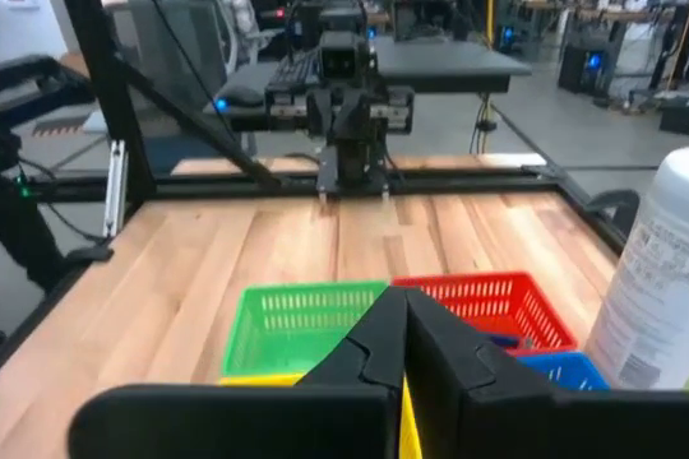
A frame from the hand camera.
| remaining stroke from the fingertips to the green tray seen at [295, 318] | 0.285 m |
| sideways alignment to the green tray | 0.091 m to the left |
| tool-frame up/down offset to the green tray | 0.184 m down |
